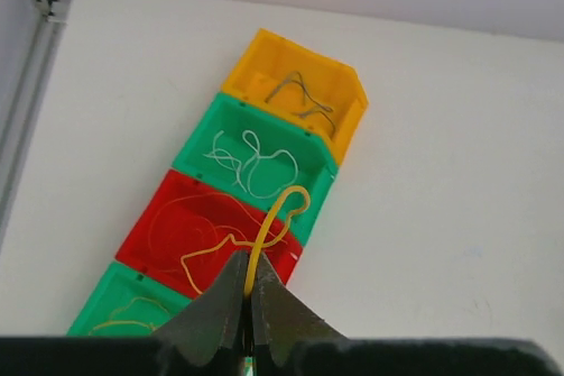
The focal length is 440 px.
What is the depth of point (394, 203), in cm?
60.4
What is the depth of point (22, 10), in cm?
66.3
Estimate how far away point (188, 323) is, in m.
0.085
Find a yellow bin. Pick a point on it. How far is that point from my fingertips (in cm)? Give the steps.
Where the fingertips would meet: at (247, 258), depth ≈ 14.9 cm
Yellow bin: at (308, 89), depth ≈ 64.4 cm
Ahead = object depth − fingertip depth = 64.4 − 14.9 = 49.5 cm
Right of the fingertips ≈ 8.5 cm
Down from the fingertips ≈ -19.1 cm
Straight-line distance = √(ahead² + right² + down²) = √(49.5² + 8.5² + (-19.1)²) = 53.7 cm
